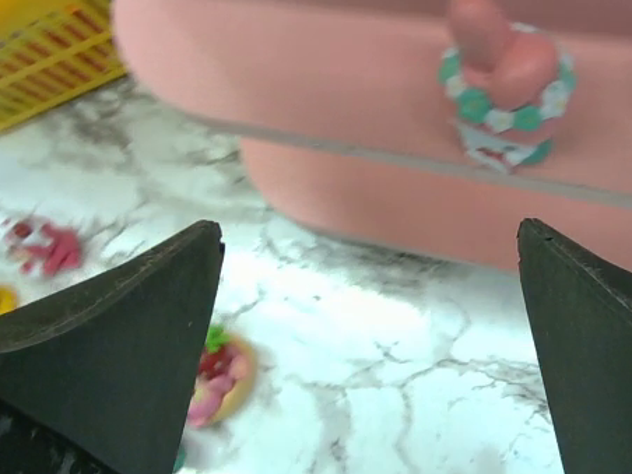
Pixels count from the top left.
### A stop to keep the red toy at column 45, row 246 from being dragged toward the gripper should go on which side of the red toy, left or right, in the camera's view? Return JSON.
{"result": "right"}

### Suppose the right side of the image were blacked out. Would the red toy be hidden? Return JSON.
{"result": "no"}

